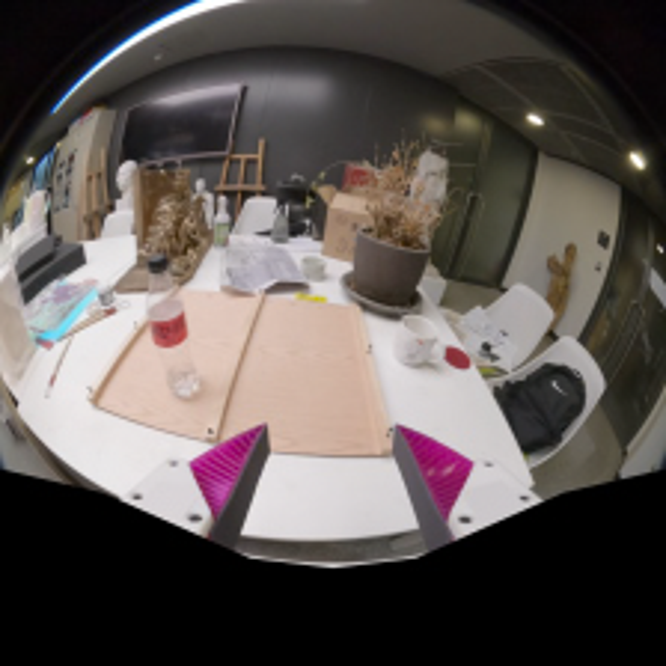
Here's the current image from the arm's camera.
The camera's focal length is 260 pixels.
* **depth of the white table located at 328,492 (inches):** 12.4
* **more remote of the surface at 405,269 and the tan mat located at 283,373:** surface at 405,269
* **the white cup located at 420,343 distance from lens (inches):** 20.7
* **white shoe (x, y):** no white shoe in view
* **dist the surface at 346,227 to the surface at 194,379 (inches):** 31.8
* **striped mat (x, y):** not found
